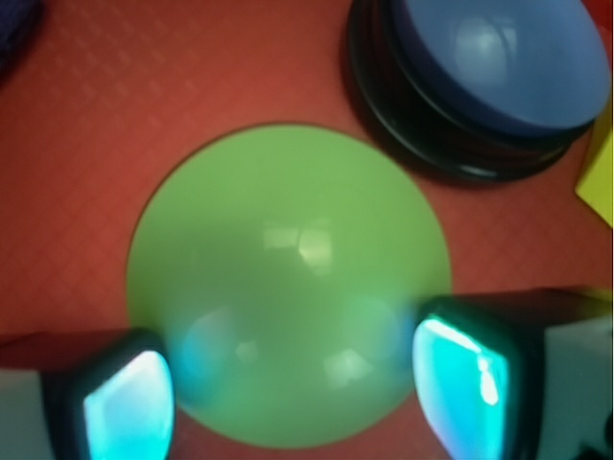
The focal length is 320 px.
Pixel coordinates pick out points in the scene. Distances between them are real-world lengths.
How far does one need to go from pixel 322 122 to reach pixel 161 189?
57 millimetres

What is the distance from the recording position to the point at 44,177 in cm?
9.6

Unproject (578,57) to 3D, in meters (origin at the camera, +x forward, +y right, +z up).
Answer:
(0.072, 0.075, 0.046)

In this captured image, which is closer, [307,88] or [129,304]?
[129,304]

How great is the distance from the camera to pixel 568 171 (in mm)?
105

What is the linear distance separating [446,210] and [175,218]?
3.28 inches

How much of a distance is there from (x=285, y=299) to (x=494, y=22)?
0.275 ft

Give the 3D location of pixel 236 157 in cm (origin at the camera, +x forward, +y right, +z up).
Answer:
(6.8, -1.2, 1.7)

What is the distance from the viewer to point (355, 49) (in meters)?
0.092

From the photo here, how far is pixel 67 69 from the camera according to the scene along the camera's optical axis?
9.8 cm

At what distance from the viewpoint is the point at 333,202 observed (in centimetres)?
6.8

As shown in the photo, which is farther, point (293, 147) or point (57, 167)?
point (57, 167)

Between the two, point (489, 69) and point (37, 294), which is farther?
point (37, 294)

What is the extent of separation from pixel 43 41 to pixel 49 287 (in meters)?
0.084

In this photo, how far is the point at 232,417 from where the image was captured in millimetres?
64

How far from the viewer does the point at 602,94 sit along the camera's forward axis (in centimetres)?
7.3

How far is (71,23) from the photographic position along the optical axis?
0.099 meters

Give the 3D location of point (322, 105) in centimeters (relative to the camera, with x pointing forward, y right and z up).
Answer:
(10.2, 1.0, 4.2)

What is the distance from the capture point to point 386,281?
0.221 ft

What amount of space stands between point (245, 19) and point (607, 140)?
0.133 m

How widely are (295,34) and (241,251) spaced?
0.264 ft
